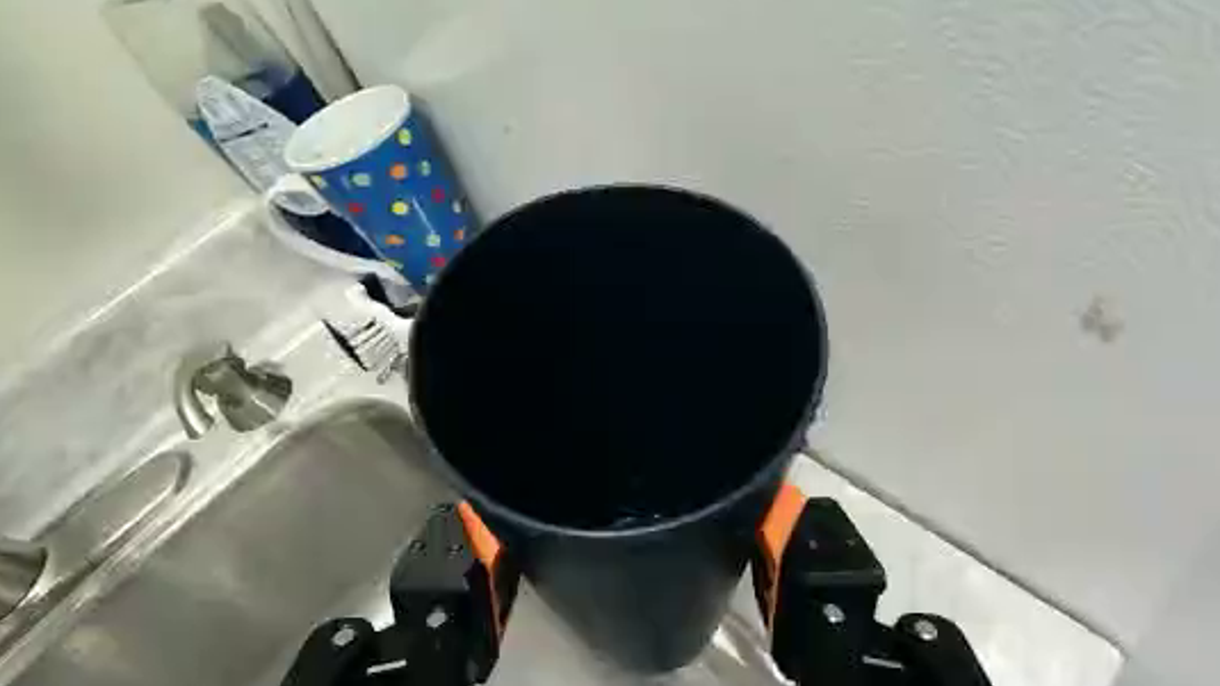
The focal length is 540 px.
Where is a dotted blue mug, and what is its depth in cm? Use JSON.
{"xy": [368, 153], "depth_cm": 32.6}
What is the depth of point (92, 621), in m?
0.366
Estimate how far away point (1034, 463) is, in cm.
18.7
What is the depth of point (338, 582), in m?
0.479
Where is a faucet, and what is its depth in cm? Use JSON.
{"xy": [251, 393], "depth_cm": 41.0}
